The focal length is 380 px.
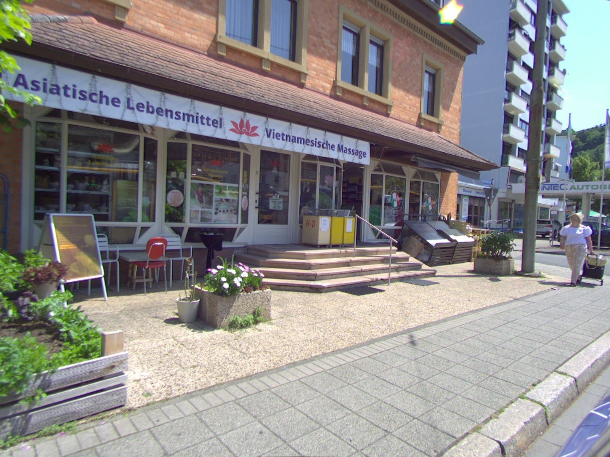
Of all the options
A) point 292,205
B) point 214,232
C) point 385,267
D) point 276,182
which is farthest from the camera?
point 276,182

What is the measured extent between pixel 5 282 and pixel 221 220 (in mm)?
4039

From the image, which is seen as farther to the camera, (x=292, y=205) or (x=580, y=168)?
(x=580, y=168)

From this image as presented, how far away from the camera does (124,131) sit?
6218mm

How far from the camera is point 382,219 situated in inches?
425

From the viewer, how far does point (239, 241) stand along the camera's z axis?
8.01 metres

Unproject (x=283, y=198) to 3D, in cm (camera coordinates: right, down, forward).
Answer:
(-52, -67, 887)

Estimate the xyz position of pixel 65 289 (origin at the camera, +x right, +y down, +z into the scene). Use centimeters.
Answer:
(-301, 74, 473)

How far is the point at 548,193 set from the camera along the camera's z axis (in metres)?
37.2

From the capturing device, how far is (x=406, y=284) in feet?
25.0

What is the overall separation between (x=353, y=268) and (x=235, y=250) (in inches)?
97.5

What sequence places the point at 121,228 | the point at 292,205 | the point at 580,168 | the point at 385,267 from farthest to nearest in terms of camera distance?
the point at 580,168 > the point at 292,205 > the point at 385,267 > the point at 121,228

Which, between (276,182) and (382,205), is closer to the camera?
(276,182)

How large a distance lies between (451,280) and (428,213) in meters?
5.76

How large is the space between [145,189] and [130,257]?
1.37m

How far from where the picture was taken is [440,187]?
13436mm

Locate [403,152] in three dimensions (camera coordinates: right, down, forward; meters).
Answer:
(2.77, -2.07, 10.70)

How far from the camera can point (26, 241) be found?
5.52 metres

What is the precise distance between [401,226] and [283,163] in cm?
432

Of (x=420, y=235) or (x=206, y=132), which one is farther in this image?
(x=420, y=235)

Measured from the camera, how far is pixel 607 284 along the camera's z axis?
8820 mm

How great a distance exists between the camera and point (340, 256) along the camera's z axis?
26.4ft

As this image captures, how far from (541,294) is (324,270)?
4.24 meters
